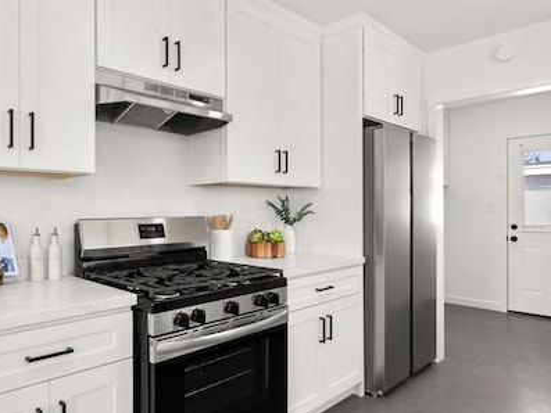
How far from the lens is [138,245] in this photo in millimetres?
2217

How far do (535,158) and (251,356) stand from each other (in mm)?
4873

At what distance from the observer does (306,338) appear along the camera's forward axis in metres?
2.46

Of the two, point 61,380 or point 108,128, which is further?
point 108,128

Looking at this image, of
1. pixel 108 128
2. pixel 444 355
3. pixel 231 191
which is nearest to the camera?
pixel 108 128

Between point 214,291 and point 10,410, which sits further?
point 214,291

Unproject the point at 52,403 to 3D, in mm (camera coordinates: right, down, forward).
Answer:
(-747, 662, 1308)

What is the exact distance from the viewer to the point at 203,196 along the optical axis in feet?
8.96

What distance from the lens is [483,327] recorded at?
4.86m

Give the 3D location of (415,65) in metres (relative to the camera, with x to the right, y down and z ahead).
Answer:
(1.12, -1.14, 3.76)

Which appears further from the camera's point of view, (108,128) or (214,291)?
(108,128)

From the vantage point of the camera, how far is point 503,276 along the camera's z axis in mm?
5624

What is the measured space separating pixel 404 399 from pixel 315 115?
2.06m

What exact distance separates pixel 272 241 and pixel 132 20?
158cm

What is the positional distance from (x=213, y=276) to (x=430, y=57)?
9.47 feet

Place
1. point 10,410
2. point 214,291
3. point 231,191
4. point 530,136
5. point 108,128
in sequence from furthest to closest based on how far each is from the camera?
point 530,136 → point 231,191 → point 108,128 → point 214,291 → point 10,410

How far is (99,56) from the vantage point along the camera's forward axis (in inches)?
73.1

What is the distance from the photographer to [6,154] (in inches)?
60.5

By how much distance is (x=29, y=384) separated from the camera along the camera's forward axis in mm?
1259

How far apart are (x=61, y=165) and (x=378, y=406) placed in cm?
246

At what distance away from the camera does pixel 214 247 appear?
8.71ft

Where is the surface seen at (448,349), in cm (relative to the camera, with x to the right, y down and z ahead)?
(155, 132, 408)

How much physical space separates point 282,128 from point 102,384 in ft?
6.35
